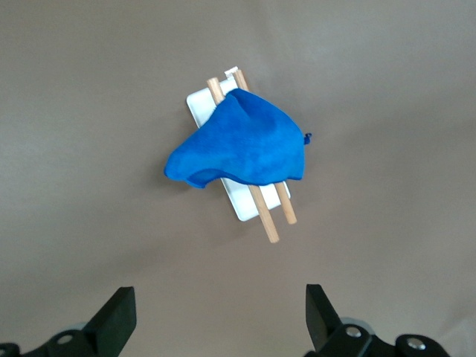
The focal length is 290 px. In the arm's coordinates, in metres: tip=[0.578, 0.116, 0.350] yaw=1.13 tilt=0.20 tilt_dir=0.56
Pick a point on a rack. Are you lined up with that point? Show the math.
Rack: pixel (245, 205)
Going straight down, the gripper lands at: (200, 179)
Error right in the image ≈ 0.079 m
Error up in the image ≈ -0.052 m
Image right, in the arm's axes = (cos(yaw), sin(yaw)) = (cos(1.13), sin(1.13)) = (0.427, 0.904)
Image up, in the arm's axes = (-sin(yaw), cos(yaw)) = (-0.904, 0.427)
Move = error right · image right + error up · image up = 0.079 · (0.427, 0.904) + (-0.052) · (-0.904, 0.427) = (0.081, 0.049) m
Target = tip + move = (0.578, 0.116) + (0.081, 0.049) = (0.659, 0.165) m
Distance to move = √(0.081² + 0.049²) = 0.095 m
Lined up (within 0.02 m)? 0.095 ≥ 0.02, so no
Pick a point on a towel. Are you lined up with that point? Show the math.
Towel: pixel (242, 145)
Going straight down, the gripper lands at: (200, 179)
Error right in the image ≈ 0.050 m
Error up in the image ≈ 0.068 m
Image right, in the arm's axes = (cos(yaw), sin(yaw)) = (cos(1.13), sin(1.13)) = (0.427, 0.904)
Image up, in the arm's axes = (-sin(yaw), cos(yaw)) = (-0.904, 0.427)
Move = error right · image right + error up · image up = 0.050 · (0.427, 0.904) + 0.068 · (-0.904, 0.427) = (-0.040, 0.074) m
Target = tip + move = (0.578, 0.116) + (-0.040, 0.074) = (0.538, 0.190) m
Distance to move = √((-0.040)² + 0.074²) = 0.084 m
Lined up (within 0.02 m)? 0.084 ≥ 0.02, so no
